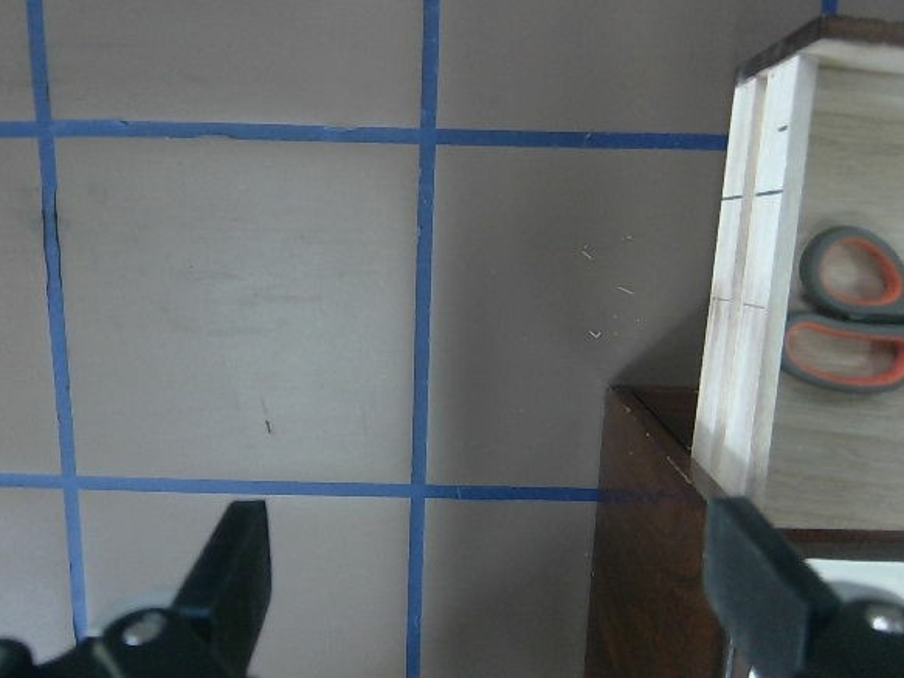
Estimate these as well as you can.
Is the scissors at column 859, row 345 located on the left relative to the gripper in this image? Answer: no
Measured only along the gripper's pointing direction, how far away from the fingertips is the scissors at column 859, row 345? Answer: 21.3 centimeters more.
